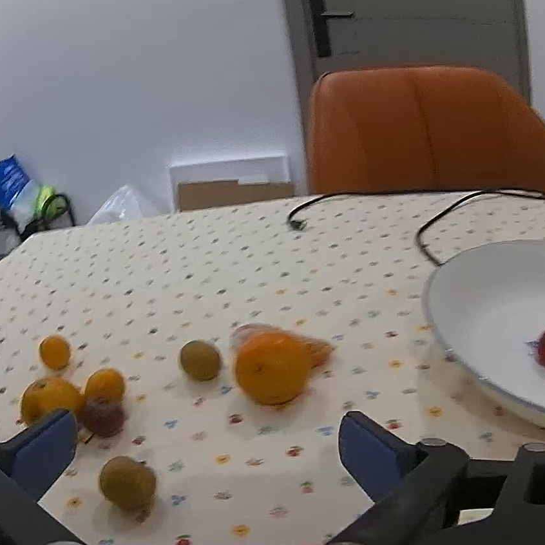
Determine the physical width of the orange near (273,362).
a: 4.3 centimeters b: 2.3 centimeters
-> a
The orange near (273,362) vs the white plate, which is nearer the lens?
a: the orange b: the white plate
-> a
